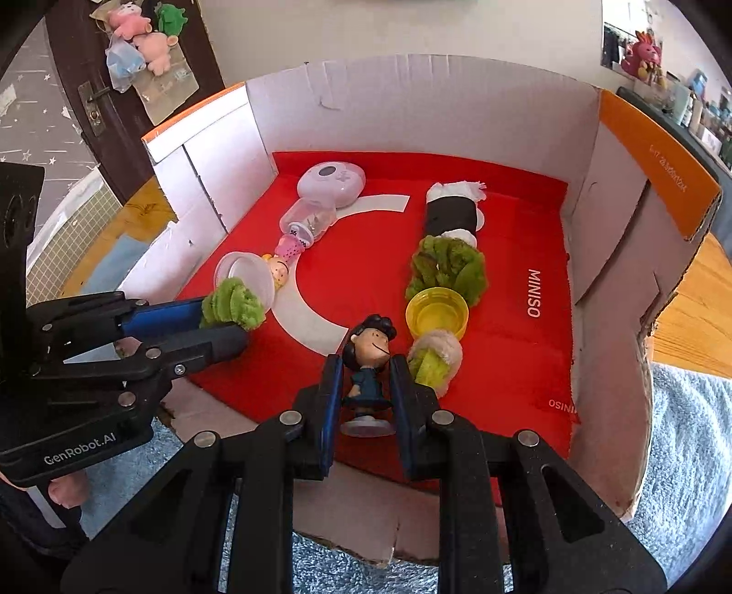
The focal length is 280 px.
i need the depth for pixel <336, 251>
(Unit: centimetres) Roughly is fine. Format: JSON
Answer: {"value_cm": 18}
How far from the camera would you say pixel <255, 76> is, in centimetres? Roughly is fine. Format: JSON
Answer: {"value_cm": 104}
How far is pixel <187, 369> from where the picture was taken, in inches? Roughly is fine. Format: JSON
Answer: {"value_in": 4}
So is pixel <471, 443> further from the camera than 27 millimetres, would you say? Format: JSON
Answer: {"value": true}
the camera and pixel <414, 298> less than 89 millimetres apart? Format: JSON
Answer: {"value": false}
